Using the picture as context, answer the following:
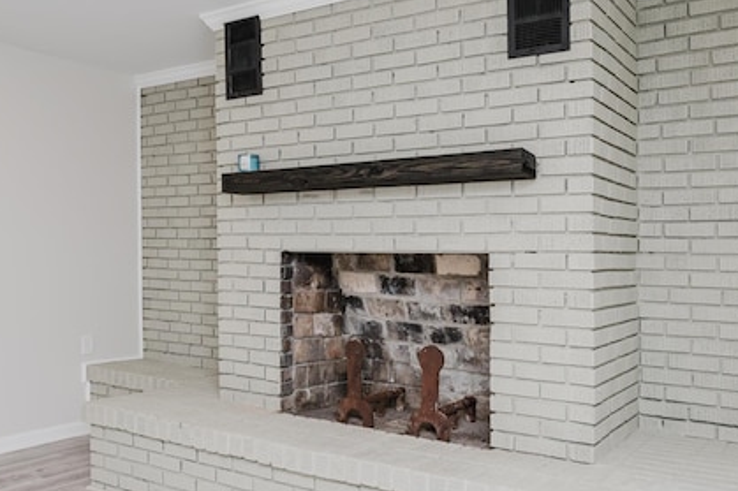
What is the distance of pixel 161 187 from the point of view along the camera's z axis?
537 cm

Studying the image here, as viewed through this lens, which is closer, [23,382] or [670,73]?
[670,73]

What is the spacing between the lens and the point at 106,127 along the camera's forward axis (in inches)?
209

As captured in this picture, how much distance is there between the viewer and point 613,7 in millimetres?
3119

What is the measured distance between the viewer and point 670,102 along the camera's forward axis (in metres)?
3.34

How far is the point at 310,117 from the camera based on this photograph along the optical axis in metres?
3.65

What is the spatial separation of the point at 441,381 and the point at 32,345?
2.72 meters

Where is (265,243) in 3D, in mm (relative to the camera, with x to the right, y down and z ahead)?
(-535, -6, 3821)

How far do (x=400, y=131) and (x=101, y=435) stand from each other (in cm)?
229

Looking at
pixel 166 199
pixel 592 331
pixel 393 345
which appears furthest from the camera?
pixel 166 199

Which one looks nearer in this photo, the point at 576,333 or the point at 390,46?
the point at 576,333

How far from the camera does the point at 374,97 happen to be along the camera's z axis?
3.43 metres

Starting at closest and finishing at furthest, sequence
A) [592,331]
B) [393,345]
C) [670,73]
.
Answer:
1. [592,331]
2. [670,73]
3. [393,345]

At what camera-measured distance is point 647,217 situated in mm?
3374

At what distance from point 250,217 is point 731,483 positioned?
2549 mm

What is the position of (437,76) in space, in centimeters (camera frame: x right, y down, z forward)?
(30, -73, 324)

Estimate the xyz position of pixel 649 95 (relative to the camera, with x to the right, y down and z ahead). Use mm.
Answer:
(1296, -690, 3391)

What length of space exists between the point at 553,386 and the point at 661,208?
105cm

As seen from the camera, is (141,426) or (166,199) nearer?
(141,426)

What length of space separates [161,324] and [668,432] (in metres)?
3.56

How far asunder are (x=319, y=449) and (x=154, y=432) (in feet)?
3.43

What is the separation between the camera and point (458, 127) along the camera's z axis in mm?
3173

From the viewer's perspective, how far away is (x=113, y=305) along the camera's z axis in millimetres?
5294
